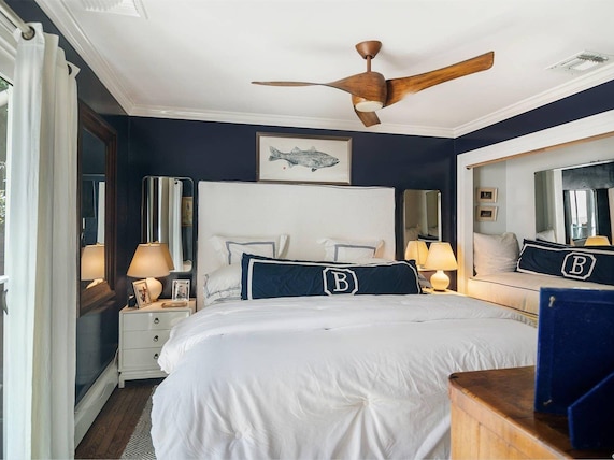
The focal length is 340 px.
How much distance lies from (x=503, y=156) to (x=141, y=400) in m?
3.79

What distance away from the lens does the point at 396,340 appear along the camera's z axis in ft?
5.44

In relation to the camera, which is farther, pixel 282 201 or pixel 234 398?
pixel 282 201

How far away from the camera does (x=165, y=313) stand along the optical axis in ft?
9.28

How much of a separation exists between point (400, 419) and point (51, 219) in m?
1.72

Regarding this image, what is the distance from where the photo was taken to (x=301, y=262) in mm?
2791

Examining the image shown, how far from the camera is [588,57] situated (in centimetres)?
220

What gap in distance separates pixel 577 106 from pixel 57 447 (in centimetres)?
387

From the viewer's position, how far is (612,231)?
3.16m

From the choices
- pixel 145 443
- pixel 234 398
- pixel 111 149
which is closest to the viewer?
pixel 234 398

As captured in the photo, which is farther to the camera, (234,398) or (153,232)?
(153,232)

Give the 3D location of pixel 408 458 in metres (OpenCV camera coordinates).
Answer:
(0.42, 0.95, 1.43)

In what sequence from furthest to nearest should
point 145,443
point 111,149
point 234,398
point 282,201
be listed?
1. point 282,201
2. point 111,149
3. point 145,443
4. point 234,398

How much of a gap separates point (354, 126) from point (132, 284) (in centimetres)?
264

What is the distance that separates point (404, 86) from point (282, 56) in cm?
82

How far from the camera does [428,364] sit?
152 centimetres

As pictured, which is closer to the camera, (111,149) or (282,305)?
(282,305)

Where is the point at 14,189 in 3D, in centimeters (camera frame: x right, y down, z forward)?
(-113, -16, 132)

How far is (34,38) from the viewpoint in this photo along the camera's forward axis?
1343 mm

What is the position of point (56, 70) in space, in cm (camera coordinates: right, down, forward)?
(-110, -70, 150)

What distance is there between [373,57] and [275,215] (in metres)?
1.73

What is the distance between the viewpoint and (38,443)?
4.57ft

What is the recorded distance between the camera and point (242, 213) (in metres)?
3.35
